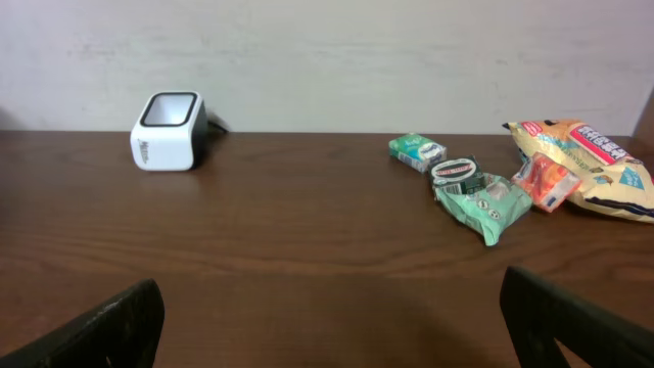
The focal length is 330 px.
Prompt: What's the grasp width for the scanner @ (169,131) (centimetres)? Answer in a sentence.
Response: The scanner @ (169,131) measures 10.8 centimetres across.

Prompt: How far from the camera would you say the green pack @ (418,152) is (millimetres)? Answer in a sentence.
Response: The camera is separated from the green pack @ (418,152) by 503 millimetres.

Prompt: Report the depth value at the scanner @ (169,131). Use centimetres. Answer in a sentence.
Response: The distance from the camera to the scanner @ (169,131) is 45.8 centimetres.

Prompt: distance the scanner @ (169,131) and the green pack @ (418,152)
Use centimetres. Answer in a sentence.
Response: In the real scene, the scanner @ (169,131) and the green pack @ (418,152) are separated by 36.2 centimetres, point to point.

